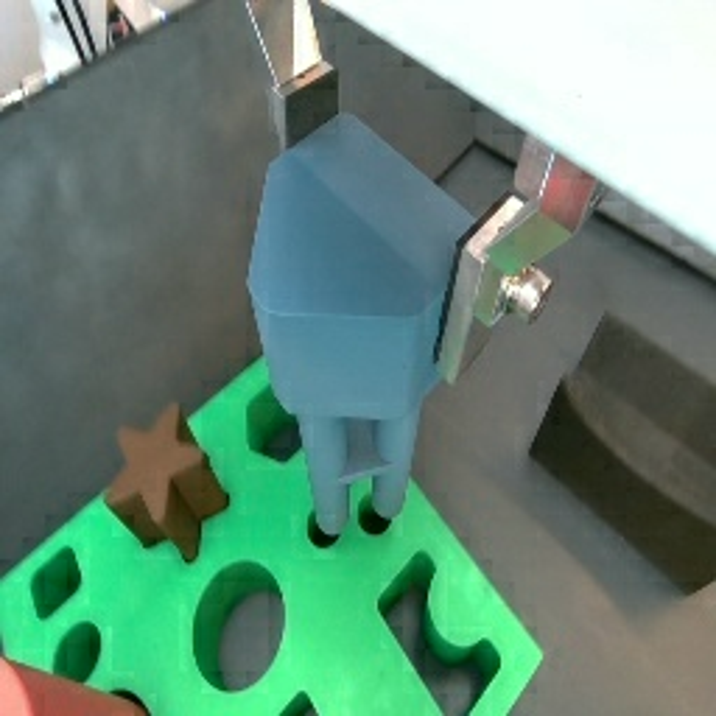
Query: quick check: pixel <446, 474> or pixel <295, 639> closer to cam?
Result: Pixel <295, 639>
Query: Depth to pixel <661, 521>, please.
Result: 27.2 centimeters
Query: what depth is pixel <569, 689> at
Result: 26.6 centimeters
Query: In this picture, how far from the camera is pixel <127, 613>?
Result: 25.2 centimeters
